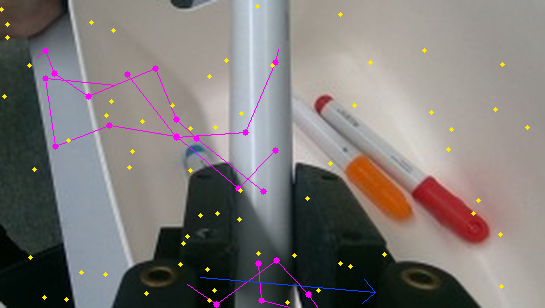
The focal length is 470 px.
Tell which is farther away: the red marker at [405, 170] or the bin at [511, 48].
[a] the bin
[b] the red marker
[b]
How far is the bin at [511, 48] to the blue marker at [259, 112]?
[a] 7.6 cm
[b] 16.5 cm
[b]
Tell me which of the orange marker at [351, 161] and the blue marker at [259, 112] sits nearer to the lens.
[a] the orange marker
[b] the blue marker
[b]
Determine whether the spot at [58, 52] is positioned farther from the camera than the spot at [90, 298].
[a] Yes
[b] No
[a]
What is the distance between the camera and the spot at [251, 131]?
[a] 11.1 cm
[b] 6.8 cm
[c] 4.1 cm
[a]
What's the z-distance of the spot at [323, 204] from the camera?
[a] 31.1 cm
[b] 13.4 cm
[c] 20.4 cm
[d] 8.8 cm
[d]
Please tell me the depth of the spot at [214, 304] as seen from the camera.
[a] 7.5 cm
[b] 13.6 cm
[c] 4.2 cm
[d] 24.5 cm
[a]
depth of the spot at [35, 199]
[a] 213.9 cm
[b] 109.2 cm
[b]
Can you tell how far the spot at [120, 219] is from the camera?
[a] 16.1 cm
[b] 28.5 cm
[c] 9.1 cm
[a]
